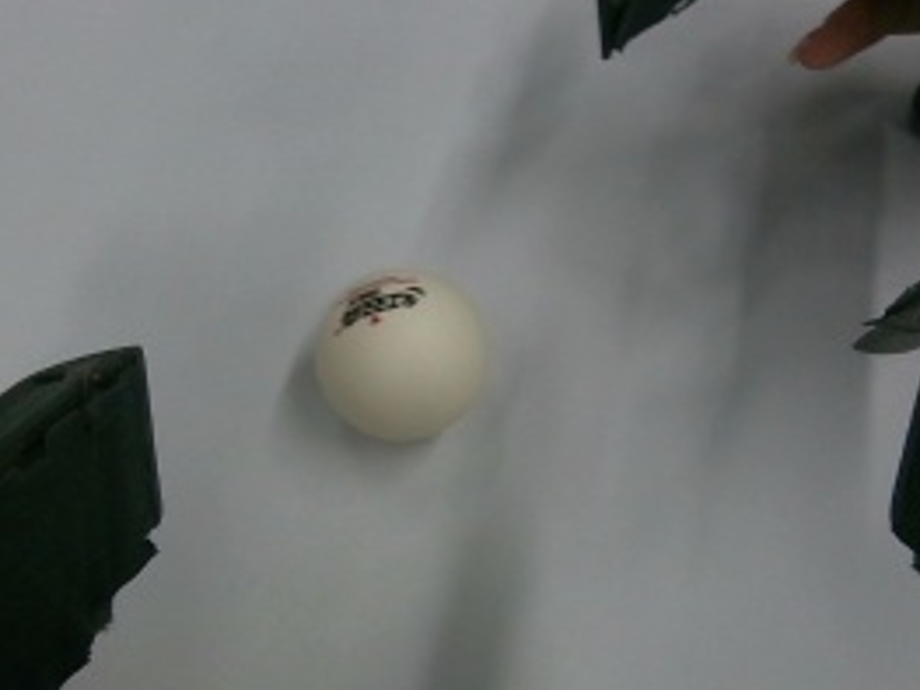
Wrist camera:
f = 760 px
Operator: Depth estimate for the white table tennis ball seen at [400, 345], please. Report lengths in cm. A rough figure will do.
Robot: Its depth is about 16 centimetres.
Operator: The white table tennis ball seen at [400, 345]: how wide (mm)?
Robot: roughly 37 millimetres
